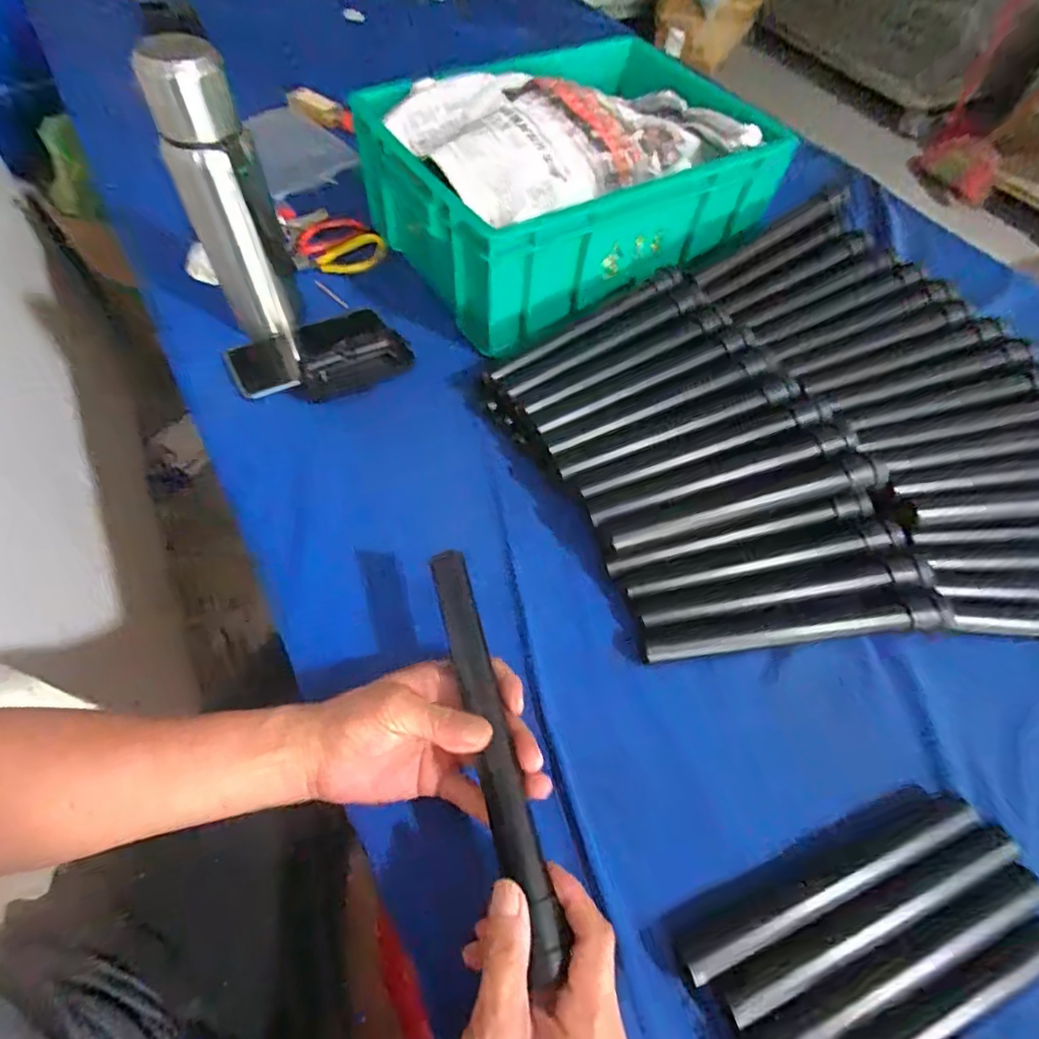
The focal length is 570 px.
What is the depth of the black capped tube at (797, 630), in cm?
44.9
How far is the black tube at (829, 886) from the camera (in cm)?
36.2
